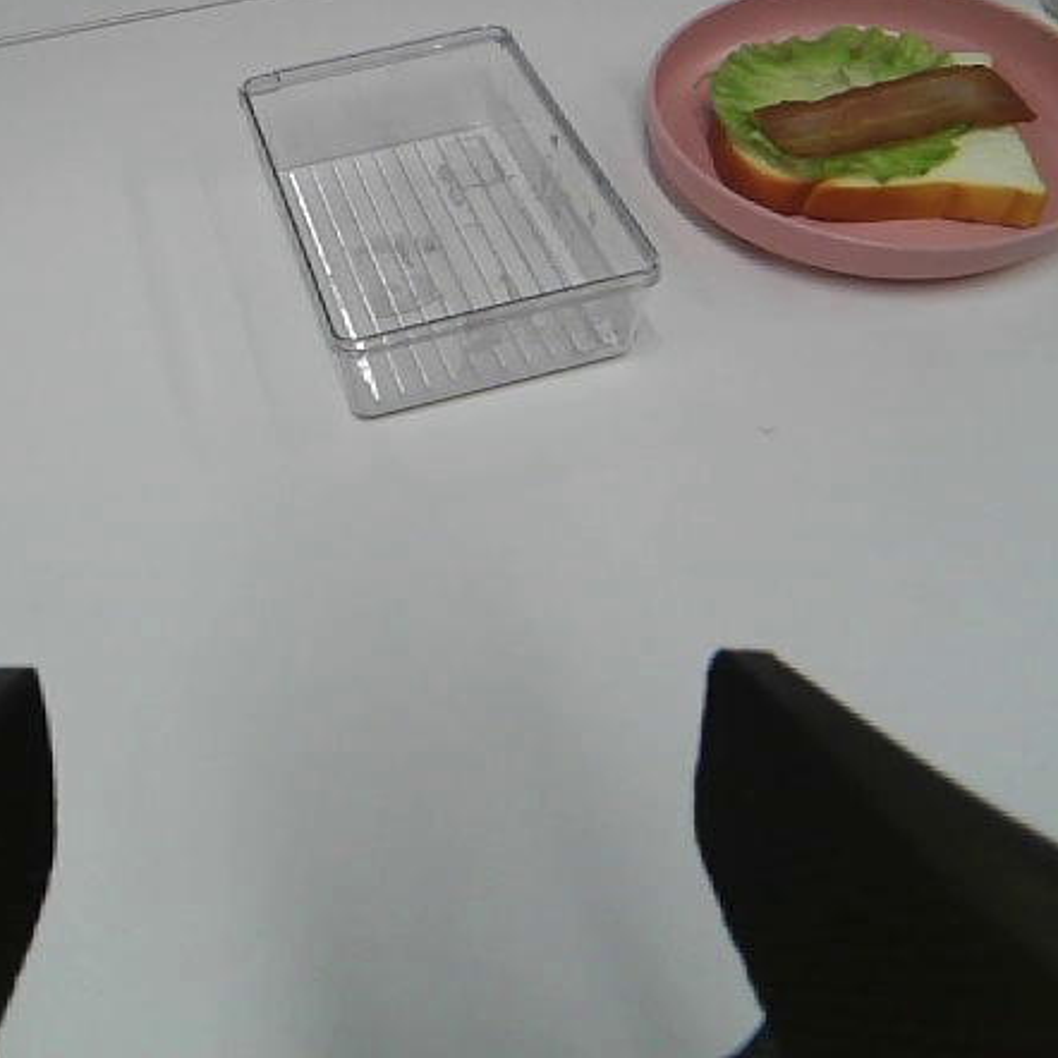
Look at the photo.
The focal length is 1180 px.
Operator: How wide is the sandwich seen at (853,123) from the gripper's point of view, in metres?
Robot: About 0.133 m.
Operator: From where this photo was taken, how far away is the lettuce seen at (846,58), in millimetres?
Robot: About 574 mm.
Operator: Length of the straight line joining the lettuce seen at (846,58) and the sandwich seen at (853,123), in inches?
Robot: About 2.4 in.
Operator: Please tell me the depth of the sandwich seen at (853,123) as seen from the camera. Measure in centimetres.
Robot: About 53.1 cm.
